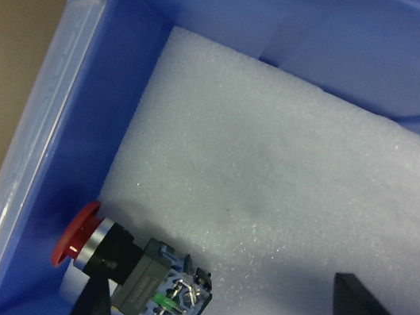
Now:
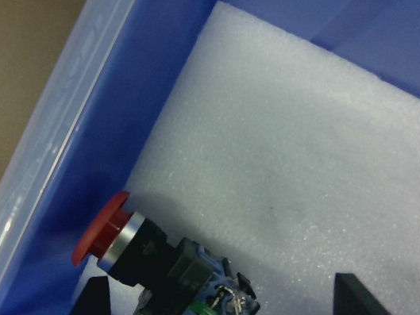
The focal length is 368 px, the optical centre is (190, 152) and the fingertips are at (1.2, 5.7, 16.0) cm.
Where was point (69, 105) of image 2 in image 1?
[42, 126]
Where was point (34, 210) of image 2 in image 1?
[17, 220]
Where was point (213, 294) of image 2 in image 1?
[172, 287]
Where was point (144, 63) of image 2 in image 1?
[107, 89]
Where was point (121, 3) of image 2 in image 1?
[80, 39]
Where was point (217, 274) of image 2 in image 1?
[174, 271]
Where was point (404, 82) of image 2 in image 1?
[346, 93]
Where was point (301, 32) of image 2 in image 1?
[249, 51]
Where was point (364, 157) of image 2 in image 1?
[310, 162]
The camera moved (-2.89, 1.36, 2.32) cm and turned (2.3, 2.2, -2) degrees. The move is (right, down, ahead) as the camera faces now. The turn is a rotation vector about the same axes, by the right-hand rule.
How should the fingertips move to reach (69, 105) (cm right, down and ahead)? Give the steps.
Match in image 1: (42, 126)
Lens distortion: small
Corrected for the turn = (42, 126) rotated by (-2.3, -2.2, 2) degrees = (26, 135)
Parallax in x = 26 − 69 = -43 px
Pixels from centre = 26 − 190 = -164 px
Depth = (focal length × move right − pixels from centre × move ahead) / parallax = (368 × (-2.89) − (-164) × 2.32) / (-43) = (-1063.52 − (-380.48)) / (-43) = -683.04 / (-43) = 15.9 cm
Right of the camera = (x − centre x) × depth / focal length = (69 − 190) × 15.9 / 368 = -5.2 cm
Down from the camera = (y − centre y) × depth / focal length = (105 − 152) × 15.9 / 368 = -2.0 cm
Offset = (right, down, depth) − fingertips = (-5.2, -2.0, 15.9) − (1.2, 5.7, 16.0) = (-6.4, -7.7, -0.1) cm
Between the fingers? no
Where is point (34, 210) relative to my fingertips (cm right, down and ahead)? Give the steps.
Match in image 1: (17, 220)
Lens distortion: small
Corrected for the turn = (17, 220) rotated by (-2.3, -2.2, 2) degrees = (-5, 230)
Parallax in x = -5 − 34 = -39 px
Pixels from centre = -5 − 190 = -195 px
Depth = (focal length × move right − pixels from centre × move ahead) / parallax = (368 × (-2.89) − (-195) × 2.32) / (-39) = (-1063.52 − (-452.4)) / (-39) = -611.12 / (-39) = 15.7 cm
Right of the camera = (x − centre x) × depth / focal length = (34 − 190) × 15.7 / 368 = -6.7 cm
Down from the camera = (y − centre y) × depth / focal length = (210 − 152) × 15.7 / 368 = 2.5 cm
Offset = (right, down, depth) − fingertips = (-6.7, 2.5, 15.7) − (1.2, 5.7, 16.0) = (-7.9, -3.2, -0.3) cm
Between the fingers? no
